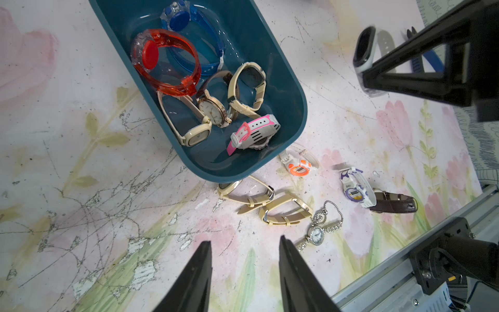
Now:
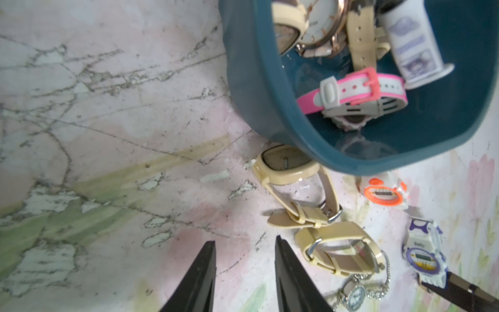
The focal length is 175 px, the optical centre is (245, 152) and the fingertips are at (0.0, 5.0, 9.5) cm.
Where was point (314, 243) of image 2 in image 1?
[265, 213]
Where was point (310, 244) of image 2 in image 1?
[263, 215]
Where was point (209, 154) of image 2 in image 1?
[194, 195]
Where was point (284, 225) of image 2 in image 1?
[245, 211]
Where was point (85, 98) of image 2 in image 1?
[135, 198]
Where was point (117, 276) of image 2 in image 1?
[174, 268]
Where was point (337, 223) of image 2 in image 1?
[277, 198]
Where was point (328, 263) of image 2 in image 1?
[281, 221]
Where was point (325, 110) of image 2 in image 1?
[239, 147]
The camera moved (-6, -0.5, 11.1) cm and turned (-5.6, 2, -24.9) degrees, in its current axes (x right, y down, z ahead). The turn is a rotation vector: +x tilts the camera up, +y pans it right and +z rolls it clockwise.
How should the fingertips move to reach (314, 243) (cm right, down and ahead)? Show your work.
Same point in image 1: (265, 213)
Lens distortion: small
With the camera's turn undone = (265, 213) rotated by (5.6, -2, 24.9) degrees = (235, 196)
Disparity in x = 235 - 314 = -79 px
Pixels from centre = 235 - 245 = -10 px
Depth = (focal length · move right - pixels from centre · move ahead) / disparity = (175 · (-6) - (-10) · 11.1) / (-79) = (-1050 - (-111)) / (-79) = -939 / (-79) = 11.9 cm
Right of the camera ≈ 4.7 cm
Down from the camera ≈ 5.8 cm
From the fingertips = (right, down, depth) - fingertips = (4.7, 5.8, 11.9) - (0.0, 5.0, 9.5) = (4.7, 0.8, 2.4) cm
If I closed now, would that point be between the fingertips? no
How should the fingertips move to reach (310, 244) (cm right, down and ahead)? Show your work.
Same point in image 1: (263, 215)
Lens distortion: small
With the camera's turn undone = (263, 215) rotated by (5.6, -2, 24.9) degrees = (233, 197)
Disparity in x = 233 - 310 = -77 px
Pixels from centre = 233 - 245 = -12 px
Depth = (focal length · move right - pixels from centre · move ahead) / disparity = (175 · (-6) - (-12) · 11.1) / (-77) = (-1050 - (-133.2)) / (-77) = -916.8 / (-77) = 11.9 cm
Right of the camera ≈ 4.4 cm
Down from the camera ≈ 5.9 cm
From the fingertips = (right, down, depth) - fingertips = (4.4, 5.9, 11.9) - (0.0, 5.0, 9.5) = (4.4, 0.9, 2.4) cm
If I closed now, would that point be between the fingertips? no
